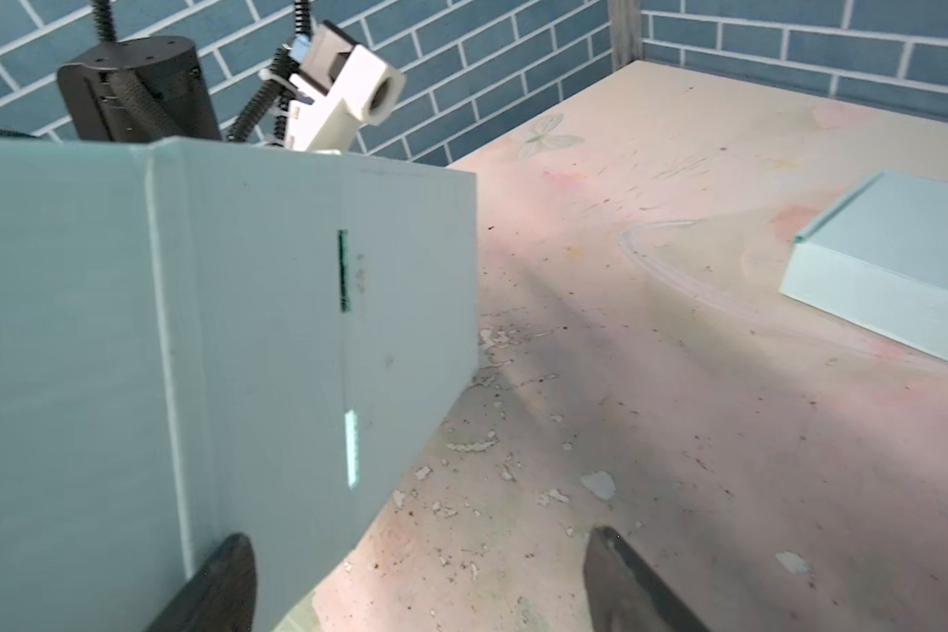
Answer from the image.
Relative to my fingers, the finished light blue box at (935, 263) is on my right.
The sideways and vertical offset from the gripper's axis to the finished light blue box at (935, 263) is 33.6 centimetres right and 3.6 centimetres down.
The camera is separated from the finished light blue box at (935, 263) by 30.1 centimetres.
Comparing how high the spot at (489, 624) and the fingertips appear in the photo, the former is lower.
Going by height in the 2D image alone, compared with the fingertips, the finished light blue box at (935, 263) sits higher.
